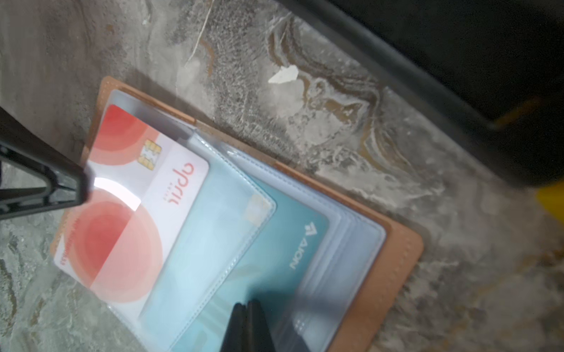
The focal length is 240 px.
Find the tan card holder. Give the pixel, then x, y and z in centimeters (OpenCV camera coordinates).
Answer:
(395, 265), at (3.9, 3.0, 9.1)

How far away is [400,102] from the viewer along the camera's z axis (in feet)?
0.313

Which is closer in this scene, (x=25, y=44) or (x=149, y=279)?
(x=149, y=279)

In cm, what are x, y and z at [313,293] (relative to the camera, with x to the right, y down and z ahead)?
(1.1, 4.1, 9.1)

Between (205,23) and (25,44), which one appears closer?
(205,23)

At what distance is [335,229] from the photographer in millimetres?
90

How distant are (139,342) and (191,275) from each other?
0.204 feet

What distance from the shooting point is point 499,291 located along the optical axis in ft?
0.287

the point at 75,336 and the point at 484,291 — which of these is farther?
the point at 75,336

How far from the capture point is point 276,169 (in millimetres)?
98

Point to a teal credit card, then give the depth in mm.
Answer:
[288,236], 91 mm

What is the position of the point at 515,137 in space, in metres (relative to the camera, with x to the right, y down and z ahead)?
(0.047, -0.007, 0.058)

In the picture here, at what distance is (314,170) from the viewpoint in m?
0.101

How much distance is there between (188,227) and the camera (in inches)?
3.81

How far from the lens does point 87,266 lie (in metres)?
0.105

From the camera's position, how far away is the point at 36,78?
0.474 ft

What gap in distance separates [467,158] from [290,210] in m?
0.061

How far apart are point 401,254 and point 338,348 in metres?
0.040

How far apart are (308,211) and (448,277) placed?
50 millimetres
